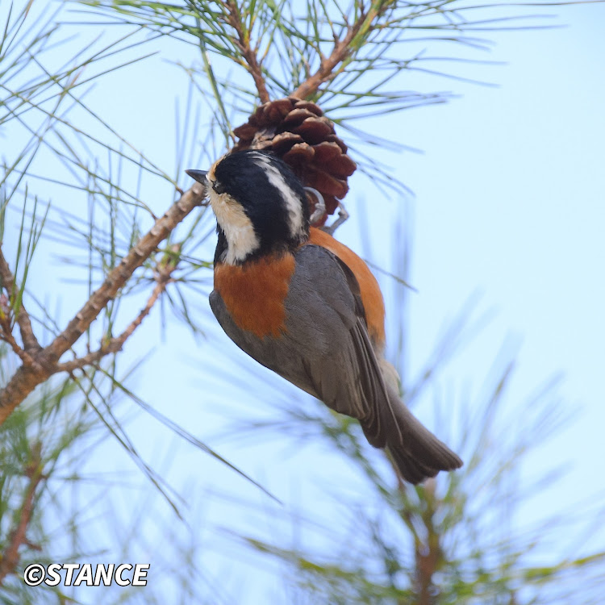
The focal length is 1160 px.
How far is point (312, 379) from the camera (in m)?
0.399
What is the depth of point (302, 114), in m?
0.358
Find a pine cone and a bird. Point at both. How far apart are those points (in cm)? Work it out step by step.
Pine cone: pixel (301, 147), depth: about 36.8 cm
Bird: pixel (309, 306), depth: about 38.8 cm
Difference across the image: about 5.1 cm
Depth difference = 38.8 - 36.8 = 2.0 cm
Total distance = sqrt(difference across the image^2 + depth difference^2) = sqrt(5.1^2 + 2.0^2) = 5.5 cm
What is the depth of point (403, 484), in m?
0.392
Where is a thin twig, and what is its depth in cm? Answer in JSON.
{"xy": [128, 331], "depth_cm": 36.0}
